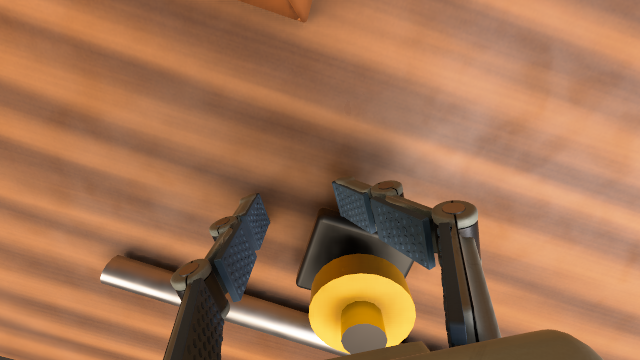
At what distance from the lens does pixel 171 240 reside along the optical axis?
0.686ft

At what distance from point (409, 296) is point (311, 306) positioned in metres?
0.05

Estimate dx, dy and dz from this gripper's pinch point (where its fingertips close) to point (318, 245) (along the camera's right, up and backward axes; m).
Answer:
(0.001, -0.025, -0.006)

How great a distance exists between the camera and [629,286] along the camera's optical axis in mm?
202

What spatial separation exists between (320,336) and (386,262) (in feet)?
0.18

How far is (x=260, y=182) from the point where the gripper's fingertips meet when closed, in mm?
46

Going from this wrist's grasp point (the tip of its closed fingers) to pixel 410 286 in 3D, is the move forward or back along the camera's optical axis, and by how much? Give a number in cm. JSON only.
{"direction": "forward", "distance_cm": 4.3}

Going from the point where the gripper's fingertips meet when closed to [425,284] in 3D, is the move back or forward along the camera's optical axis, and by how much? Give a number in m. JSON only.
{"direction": "forward", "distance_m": 0.042}

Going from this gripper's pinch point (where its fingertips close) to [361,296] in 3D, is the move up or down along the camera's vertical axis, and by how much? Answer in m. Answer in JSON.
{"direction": "down", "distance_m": 0.043}

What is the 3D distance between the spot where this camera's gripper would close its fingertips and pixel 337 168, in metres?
0.03

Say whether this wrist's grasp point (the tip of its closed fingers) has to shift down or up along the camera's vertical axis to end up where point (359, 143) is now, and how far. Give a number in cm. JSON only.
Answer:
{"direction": "up", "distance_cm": 4.0}

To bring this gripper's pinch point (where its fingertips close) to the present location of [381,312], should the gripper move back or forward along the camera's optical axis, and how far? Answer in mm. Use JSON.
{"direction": "back", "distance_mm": 28}

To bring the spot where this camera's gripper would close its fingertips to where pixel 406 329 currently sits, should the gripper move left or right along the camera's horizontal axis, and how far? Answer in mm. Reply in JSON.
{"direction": "right", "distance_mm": 48}

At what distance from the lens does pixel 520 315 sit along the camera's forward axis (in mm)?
217

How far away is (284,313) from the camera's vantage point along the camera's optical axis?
210 mm

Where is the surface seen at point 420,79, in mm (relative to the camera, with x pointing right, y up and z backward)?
(59, 59, -160)

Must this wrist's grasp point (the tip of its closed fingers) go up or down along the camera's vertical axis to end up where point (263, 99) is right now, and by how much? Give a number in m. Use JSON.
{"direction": "up", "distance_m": 0.066}

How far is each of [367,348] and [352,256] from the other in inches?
1.71

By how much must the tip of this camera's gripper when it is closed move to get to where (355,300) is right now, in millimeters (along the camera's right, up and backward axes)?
(20, -45, 29)

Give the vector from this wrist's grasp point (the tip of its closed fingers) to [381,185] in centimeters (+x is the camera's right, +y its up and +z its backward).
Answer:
(3.4, 1.4, 2.9)
